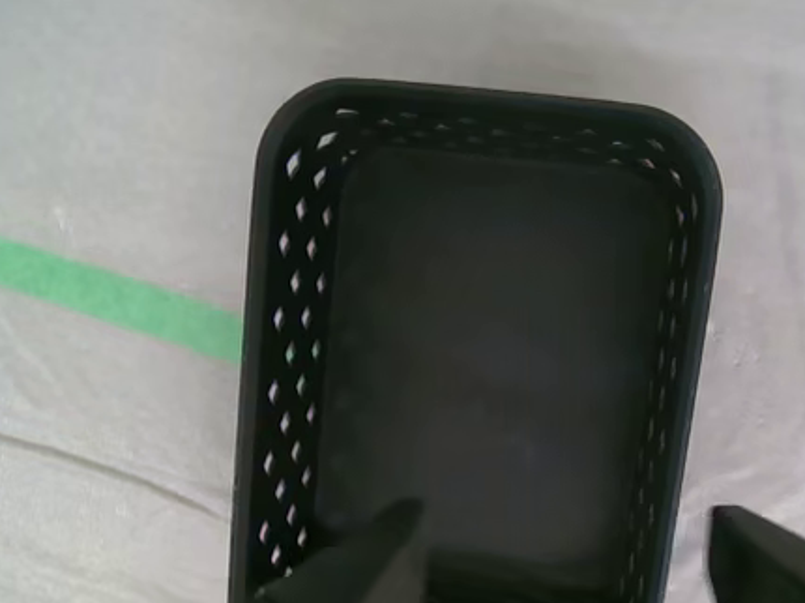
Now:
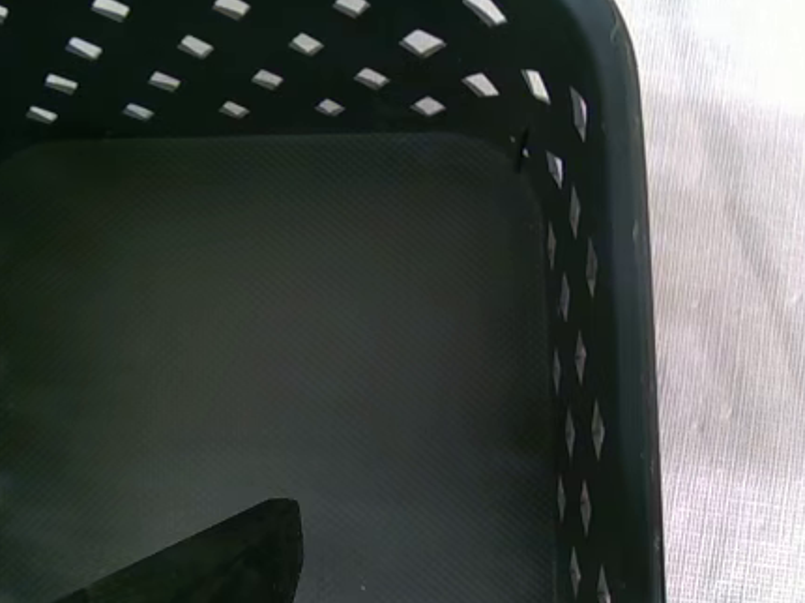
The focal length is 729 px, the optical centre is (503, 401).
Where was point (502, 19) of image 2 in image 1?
[662, 150]
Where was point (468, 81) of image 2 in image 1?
[640, 160]
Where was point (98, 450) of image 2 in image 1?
[405, 326]
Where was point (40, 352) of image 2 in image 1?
[380, 268]
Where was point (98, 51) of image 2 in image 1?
[448, 128]
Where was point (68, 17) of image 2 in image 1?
[443, 119]
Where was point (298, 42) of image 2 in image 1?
[553, 137]
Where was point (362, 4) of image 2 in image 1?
[592, 132]
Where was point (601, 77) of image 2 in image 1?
[705, 201]
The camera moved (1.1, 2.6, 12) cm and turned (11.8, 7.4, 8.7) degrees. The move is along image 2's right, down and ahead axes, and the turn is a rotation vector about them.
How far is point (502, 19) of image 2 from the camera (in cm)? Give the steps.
In image 1: (662, 150)
Lens distortion: small
With the camera's turn undone = (662, 150) rotated by (-11.8, -7.4, -8.7) degrees = (534, 299)
Parallax in y = 299 - 19 = 280 px
Pixels from centre = 299 - 401 = -102 px
Depth = (focal length · move down - pixels from centre · move ahead) / parallax = (729 · 2.6 - (-102) · 12) / 280 = (1895.4 - (-1224)) / 280 = 3119.4 / 280 = 11.1 cm
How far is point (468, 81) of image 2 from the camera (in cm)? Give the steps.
In image 1: (640, 160)
Lens distortion: small
With the camera's turn undone = (640, 160) rotated by (-11.8, -7.4, -8.7) degrees = (516, 310)
Parallax in y = 310 - 81 = 229 px
Pixels from centre = 310 - 401 = -91 px
Depth = (focal length · move down - pixels from centre · move ahead) / parallax = (729 · 2.6 - (-91) · 12) / 229 = (1895.4 - (-1092)) / 229 = 2987.4 / 229 = 13.0 cm
